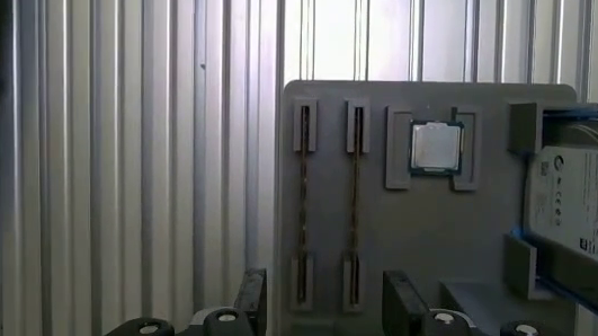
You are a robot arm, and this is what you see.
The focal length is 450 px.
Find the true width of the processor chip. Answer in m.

0.035

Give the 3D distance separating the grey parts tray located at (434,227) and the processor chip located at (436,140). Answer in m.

0.063

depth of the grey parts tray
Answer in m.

0.317

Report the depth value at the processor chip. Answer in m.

0.303

